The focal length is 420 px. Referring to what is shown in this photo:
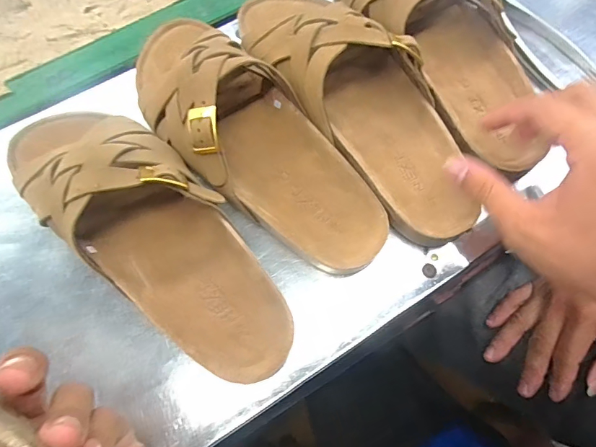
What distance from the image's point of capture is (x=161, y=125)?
32.0 cm

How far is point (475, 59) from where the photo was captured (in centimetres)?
36.0

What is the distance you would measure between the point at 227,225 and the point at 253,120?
9.4 cm

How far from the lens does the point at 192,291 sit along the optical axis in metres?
0.29

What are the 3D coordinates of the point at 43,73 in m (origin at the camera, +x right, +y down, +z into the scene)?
(-0.228, -0.135, 0.372)

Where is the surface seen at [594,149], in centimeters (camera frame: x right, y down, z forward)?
(16.2, -4.0, 22.6)

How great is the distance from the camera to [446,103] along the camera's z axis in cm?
33.3

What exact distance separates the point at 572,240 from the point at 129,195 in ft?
0.97

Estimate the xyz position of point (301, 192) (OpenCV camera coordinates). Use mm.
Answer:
(3, -23, 315)

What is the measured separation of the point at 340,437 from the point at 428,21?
16.31 inches

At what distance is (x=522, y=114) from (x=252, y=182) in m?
0.19

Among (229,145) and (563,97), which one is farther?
(229,145)

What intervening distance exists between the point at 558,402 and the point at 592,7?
37.8cm

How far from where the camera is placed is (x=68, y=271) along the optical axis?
12.02 inches

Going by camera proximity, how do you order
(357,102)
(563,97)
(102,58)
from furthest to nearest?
1. (102,58)
2. (357,102)
3. (563,97)

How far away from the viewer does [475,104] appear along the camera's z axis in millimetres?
347

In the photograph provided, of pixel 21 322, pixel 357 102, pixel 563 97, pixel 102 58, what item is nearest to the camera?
pixel 563 97

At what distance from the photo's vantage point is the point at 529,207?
0.25m

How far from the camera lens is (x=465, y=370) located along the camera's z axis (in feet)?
1.40

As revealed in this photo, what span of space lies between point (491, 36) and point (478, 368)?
12.48 inches

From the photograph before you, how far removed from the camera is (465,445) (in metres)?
0.36

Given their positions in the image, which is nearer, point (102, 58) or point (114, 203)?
point (114, 203)

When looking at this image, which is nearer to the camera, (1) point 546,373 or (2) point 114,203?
(2) point 114,203
